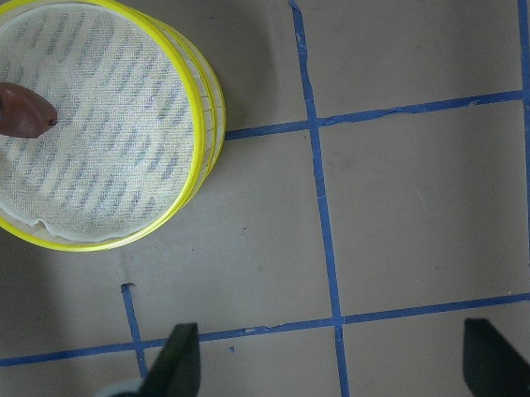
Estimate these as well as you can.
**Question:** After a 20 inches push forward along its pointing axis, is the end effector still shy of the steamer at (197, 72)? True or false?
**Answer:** false

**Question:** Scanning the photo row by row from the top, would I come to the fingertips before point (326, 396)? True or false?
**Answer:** true

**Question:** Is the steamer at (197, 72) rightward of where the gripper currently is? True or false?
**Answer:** false

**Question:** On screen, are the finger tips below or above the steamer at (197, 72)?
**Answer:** below

